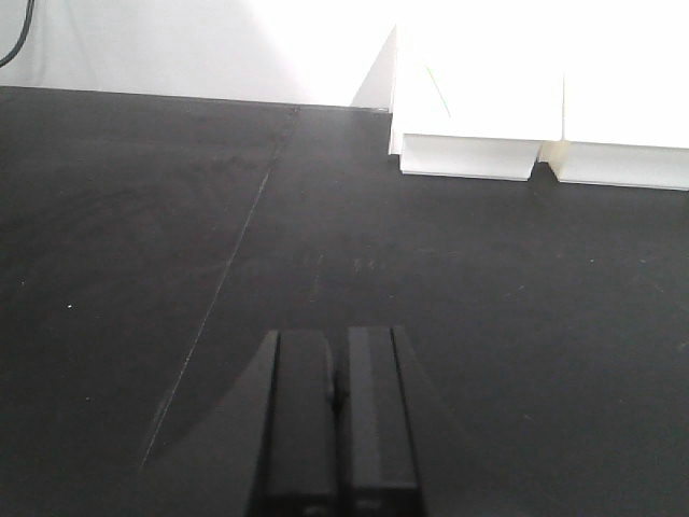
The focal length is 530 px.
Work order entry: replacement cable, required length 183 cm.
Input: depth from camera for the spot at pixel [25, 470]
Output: Around 254 millimetres
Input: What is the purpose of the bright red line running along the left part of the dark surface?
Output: The line is pale, not red.
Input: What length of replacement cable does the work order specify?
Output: The work order specifies a replacement cable length of 183 cm.
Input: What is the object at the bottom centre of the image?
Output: It is a dark gripper with two jaws side by side.
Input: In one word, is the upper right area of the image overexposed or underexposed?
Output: Overexposed
